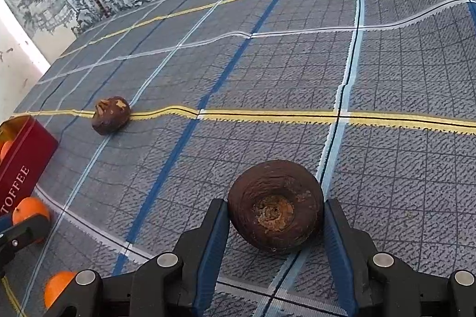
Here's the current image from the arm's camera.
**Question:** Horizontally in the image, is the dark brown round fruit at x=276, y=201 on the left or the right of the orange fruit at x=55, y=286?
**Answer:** right

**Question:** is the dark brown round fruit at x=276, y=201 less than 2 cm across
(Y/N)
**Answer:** N

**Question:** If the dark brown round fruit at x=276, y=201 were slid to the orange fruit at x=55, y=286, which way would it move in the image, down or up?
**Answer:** down

